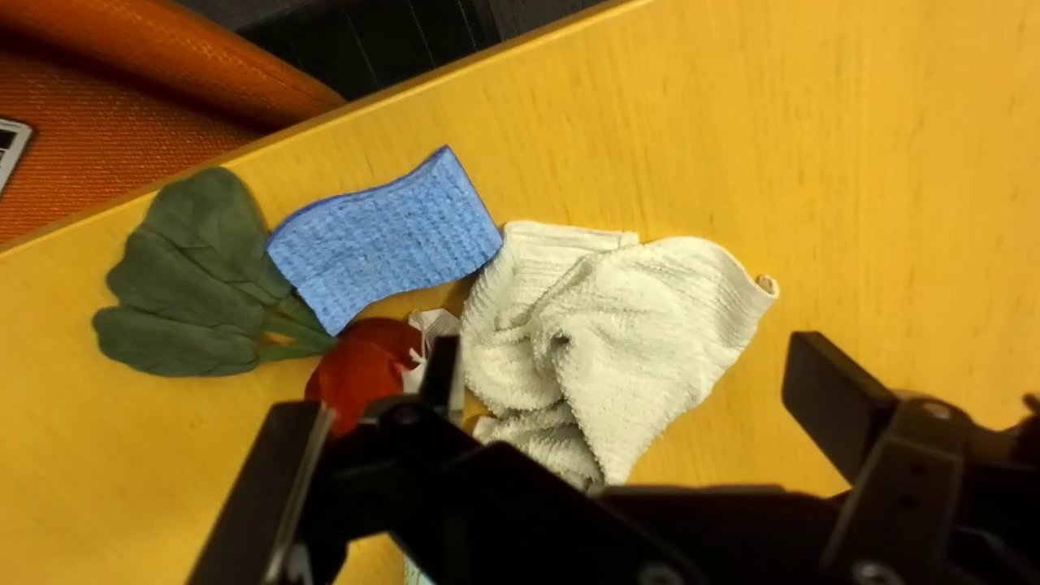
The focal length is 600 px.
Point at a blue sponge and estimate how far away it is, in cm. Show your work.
Pixel: (385, 240)
Endpoints: (290, 284), (480, 199)
Span in the image = √((480 − 290)² + (284 − 199)²) = 208 px
Real span ≈ 10.8 cm
Distance = focal length × real span ÷ span in the image = 600 × 10.8 ÷ 208 = 31.2 cm
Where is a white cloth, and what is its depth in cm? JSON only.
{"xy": [626, 326], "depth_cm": 34.9}
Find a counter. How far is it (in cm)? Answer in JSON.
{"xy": [877, 162], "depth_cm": 36.9}
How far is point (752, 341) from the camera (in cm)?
42.1
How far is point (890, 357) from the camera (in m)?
0.456
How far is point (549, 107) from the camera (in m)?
0.315
